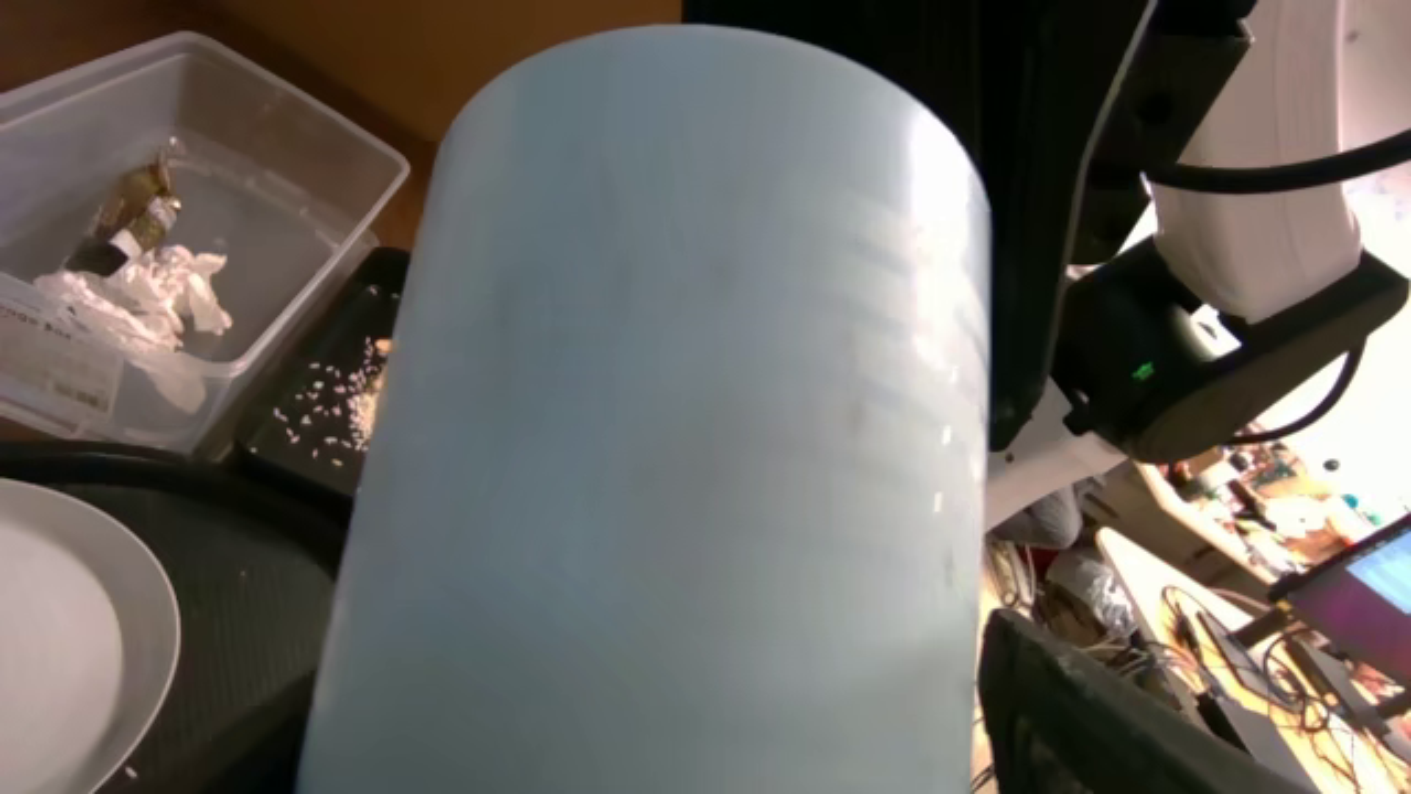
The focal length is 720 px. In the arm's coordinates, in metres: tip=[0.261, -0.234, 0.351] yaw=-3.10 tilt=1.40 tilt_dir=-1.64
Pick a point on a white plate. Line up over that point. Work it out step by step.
White plate: pixel (91, 618)
Going straight down, the gripper lands: below the image
Error right in the image ≈ -0.128 m
Error up in the image ≈ 0.155 m
Image right, in the arm's axes = (cos(yaw), sin(yaw)) = (cos(-3.10), sin(-3.10)) = (-0.999, -0.042)
Image up, in the arm's axes = (-sin(yaw), cos(yaw)) = (0.042, -0.999)
Move = error right × image right + error up × image up = -0.128 × (-0.999, -0.042) + 0.155 × (0.042, -0.999) = (0.134, -0.149) m
Target = tip + move = (0.261, -0.234) + (0.134, -0.149) = (0.395, -0.383) m
Length of the move = √(0.134² + (-0.149)²) = 0.200 m
Lined up before moving (within 0.02 m)? 0.200 ≥ 0.02, so no
